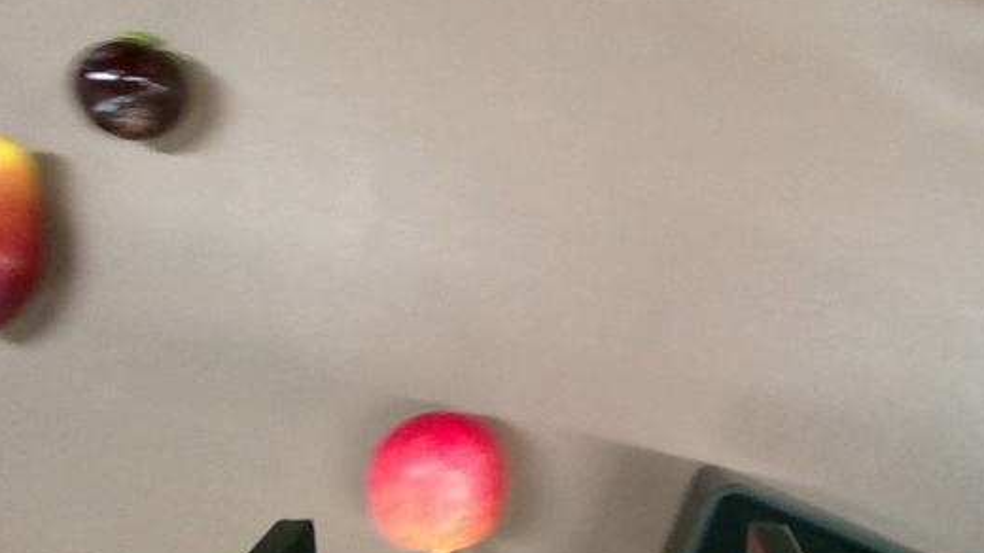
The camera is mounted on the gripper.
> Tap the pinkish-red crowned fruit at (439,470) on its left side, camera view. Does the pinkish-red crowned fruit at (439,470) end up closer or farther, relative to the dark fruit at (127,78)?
farther
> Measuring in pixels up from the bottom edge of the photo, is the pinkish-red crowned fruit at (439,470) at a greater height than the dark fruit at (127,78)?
no
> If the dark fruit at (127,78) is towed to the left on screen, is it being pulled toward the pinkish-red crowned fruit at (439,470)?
no
